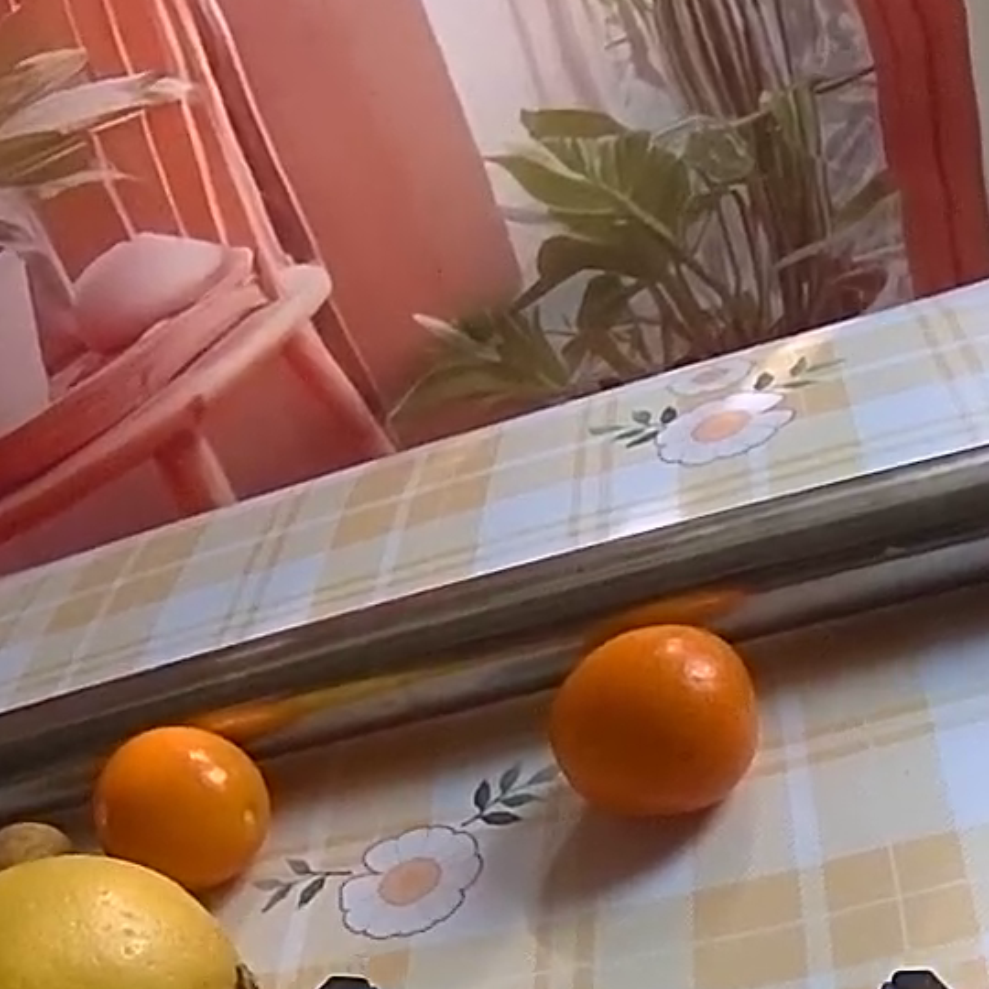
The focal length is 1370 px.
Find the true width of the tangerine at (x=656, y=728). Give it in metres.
0.040 meters
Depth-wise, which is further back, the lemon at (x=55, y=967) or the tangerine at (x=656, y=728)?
the tangerine
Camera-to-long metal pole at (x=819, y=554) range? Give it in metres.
0.277 meters
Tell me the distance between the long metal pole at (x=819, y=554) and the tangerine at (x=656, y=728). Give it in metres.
0.056 meters
